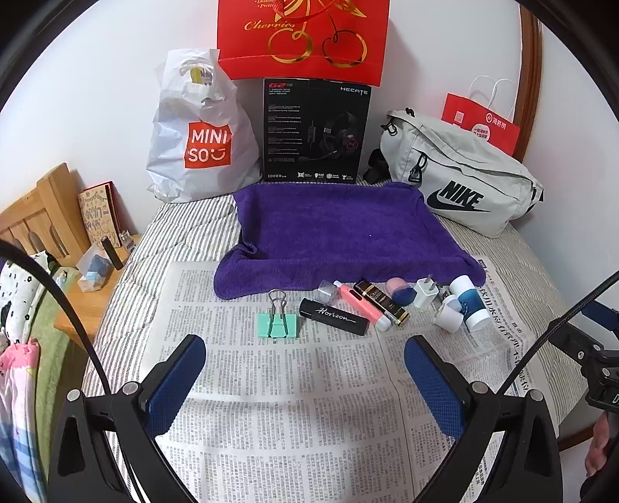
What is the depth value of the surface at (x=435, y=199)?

42.7 cm

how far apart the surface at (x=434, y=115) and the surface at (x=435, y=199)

28.1 cm

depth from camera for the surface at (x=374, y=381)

21.6 cm

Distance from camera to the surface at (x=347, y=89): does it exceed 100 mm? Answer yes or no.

Yes

